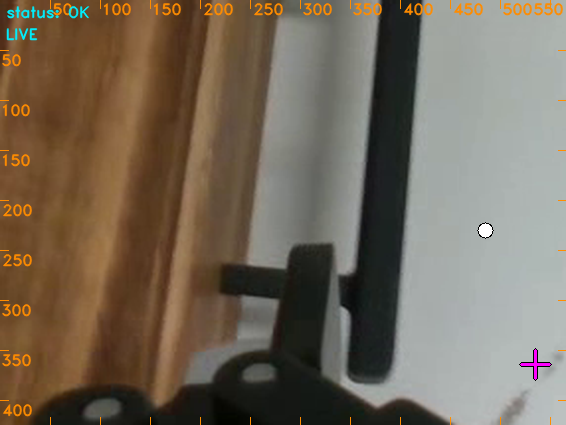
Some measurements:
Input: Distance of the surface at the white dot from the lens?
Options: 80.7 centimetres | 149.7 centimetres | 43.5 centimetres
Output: 43.5 centimetres
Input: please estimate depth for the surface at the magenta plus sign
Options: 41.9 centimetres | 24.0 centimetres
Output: 41.9 centimetres
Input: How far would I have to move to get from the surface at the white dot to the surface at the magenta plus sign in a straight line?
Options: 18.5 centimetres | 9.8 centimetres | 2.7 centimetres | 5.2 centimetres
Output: 5.2 centimetres
